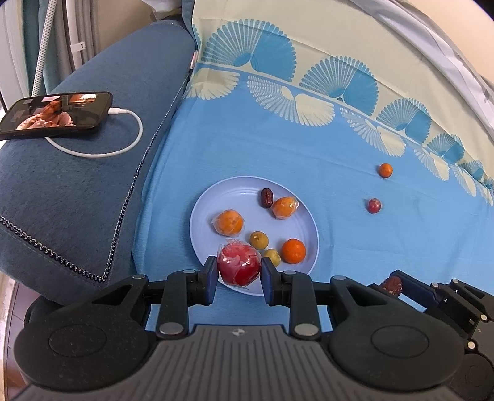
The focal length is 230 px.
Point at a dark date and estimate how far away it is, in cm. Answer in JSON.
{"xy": [266, 197], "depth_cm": 37.0}
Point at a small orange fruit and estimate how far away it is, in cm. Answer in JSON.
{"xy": [385, 170], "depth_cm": 48.4}
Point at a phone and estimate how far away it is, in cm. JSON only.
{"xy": [55, 114], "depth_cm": 18.3}
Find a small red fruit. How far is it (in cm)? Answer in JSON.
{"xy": [374, 205], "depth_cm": 42.0}
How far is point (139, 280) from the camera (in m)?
0.093
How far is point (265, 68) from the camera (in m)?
0.553
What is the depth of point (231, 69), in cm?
55.0
